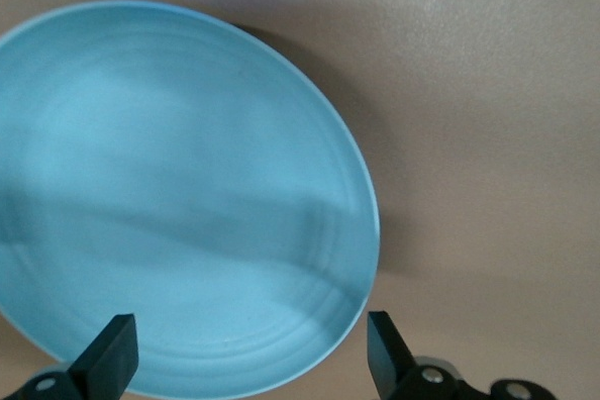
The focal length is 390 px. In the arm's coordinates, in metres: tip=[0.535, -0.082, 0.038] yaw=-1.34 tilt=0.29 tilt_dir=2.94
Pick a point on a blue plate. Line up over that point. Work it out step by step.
Blue plate: pixel (156, 194)
Where the gripper would land: (265, 268)
Gap right in the image ≈ -0.053 m
Gap up in the image ≈ 0.038 m
Image right, in the arm's axes = (cos(yaw), sin(yaw)) = (cos(-1.34), sin(-1.34)) = (0.229, -0.973)
Image up, in the arm's axes = (-sin(yaw), cos(yaw)) = (0.973, 0.229)
Move = gap right · image right + gap up · image up = -0.053 · (0.229, -0.973) + 0.038 · (0.973, 0.229) = (0.025, 0.060) m
Target = tip + move = (0.535, -0.082) + (0.025, 0.060) = (0.560, -0.022) m
Length of the move = √(0.025² + 0.060²) = 0.065 m
Lined up before the move (within 0.02 m)? 0.065 ≥ 0.02, so no
